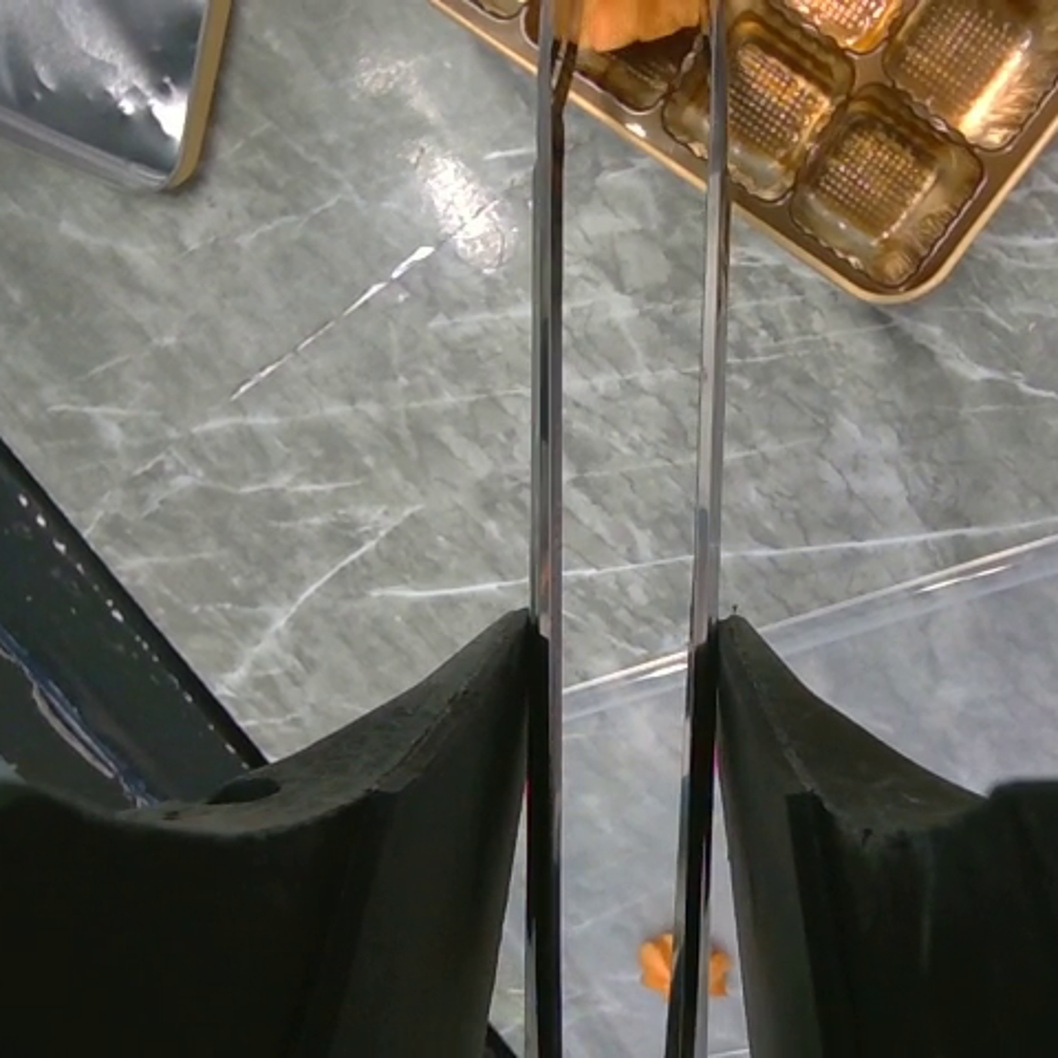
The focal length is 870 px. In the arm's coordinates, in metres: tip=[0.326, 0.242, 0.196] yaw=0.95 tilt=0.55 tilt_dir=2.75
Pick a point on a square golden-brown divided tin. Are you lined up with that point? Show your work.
Square golden-brown divided tin: pixel (889, 120)
Going straight down, the gripper lands at: (711, 412)
Error right in the picture ≈ 0.054 m
Error up in the picture ≈ 0.095 m
Picture right, in the arm's axes = (cos(yaw), sin(yaw)) = (cos(0.95), sin(0.95)) = (0.582, 0.813)
Picture up, in the arm's axes = (-sin(yaw), cos(yaw)) = (-0.813, 0.582)
Move = error right × picture right + error up × picture up = 0.054 × (0.582, 0.813) + 0.095 × (-0.813, 0.582) = (-0.046, 0.099) m
New position = tip + move = (0.326, 0.242) + (-0.046, 0.099) = (0.280, 0.341) m
Length of the move = √((-0.046)² + 0.099²) = 0.109 m
Lined up (within 0.02 m)? 0.109 ≥ 0.02, so no
